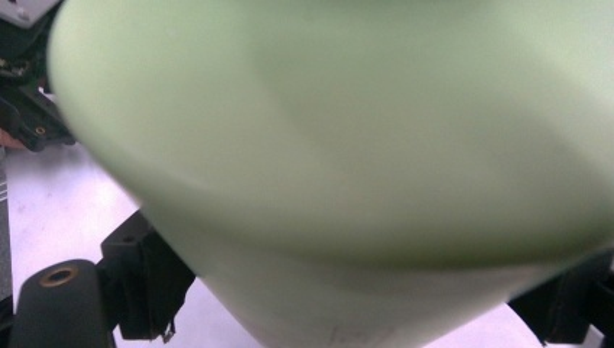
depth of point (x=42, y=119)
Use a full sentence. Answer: From the viewpoint of this photo, point (x=42, y=119) is 9.5 inches away.
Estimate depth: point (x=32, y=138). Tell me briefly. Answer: Measured from the camera, point (x=32, y=138) is 9.2 inches away.
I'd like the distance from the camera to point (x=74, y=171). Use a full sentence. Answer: The distance from the camera to point (x=74, y=171) comes out to 11.0 inches.
